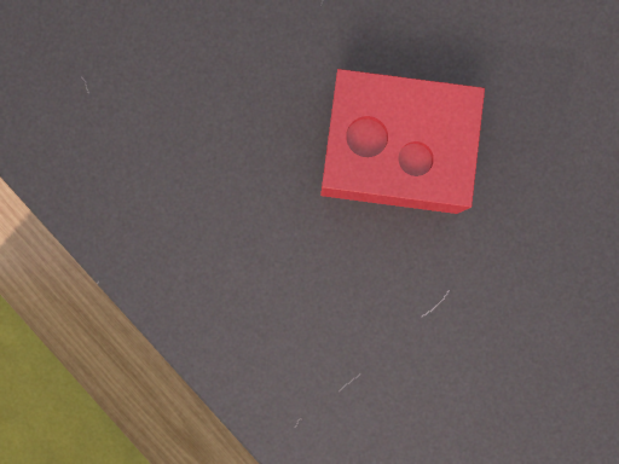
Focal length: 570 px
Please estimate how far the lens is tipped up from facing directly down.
5 deg
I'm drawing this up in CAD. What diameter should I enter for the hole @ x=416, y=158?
2 cm
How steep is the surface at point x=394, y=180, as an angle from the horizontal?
0 deg
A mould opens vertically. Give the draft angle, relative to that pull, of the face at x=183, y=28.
90 deg
